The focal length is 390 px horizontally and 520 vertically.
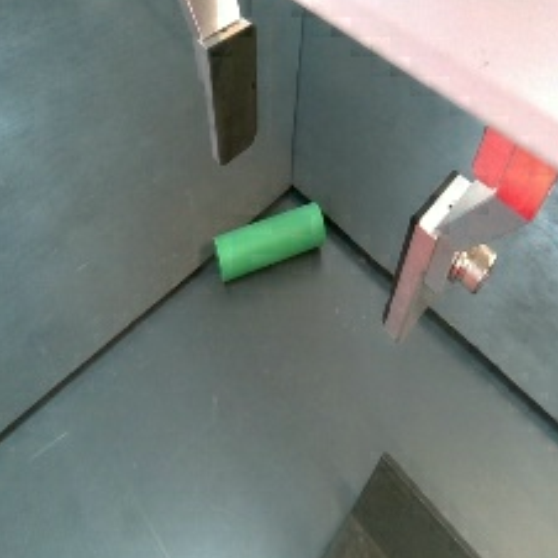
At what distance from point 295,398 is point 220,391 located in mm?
59

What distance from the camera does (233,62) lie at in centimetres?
15.5

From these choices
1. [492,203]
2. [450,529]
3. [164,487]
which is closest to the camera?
[492,203]

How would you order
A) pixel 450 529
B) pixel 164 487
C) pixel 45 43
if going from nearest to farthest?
pixel 450 529, pixel 164 487, pixel 45 43

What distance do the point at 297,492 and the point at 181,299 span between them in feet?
0.536

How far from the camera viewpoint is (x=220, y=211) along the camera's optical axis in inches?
14.58

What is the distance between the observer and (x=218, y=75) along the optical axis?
0.500ft

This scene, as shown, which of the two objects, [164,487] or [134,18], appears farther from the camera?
[134,18]

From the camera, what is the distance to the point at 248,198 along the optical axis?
0.386 m

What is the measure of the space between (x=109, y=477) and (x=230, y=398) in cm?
9.6

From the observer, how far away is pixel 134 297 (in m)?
0.331

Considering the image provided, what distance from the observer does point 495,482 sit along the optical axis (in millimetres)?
272

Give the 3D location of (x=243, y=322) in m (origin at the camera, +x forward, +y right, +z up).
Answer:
(0.340, -0.031, -0.029)

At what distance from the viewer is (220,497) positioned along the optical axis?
26.8 cm

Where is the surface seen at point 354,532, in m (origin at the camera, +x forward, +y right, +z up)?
(0.251, 0.050, -0.126)

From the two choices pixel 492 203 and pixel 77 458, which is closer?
pixel 492 203

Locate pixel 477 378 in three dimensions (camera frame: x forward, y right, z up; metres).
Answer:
(0.313, 0.164, -0.062)

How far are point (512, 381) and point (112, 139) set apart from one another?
1.184ft

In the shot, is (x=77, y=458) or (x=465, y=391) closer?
(x=77, y=458)

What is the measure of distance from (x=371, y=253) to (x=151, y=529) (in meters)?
0.249

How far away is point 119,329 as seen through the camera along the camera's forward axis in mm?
325

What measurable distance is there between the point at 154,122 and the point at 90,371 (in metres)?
0.167

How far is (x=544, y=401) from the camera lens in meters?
0.288
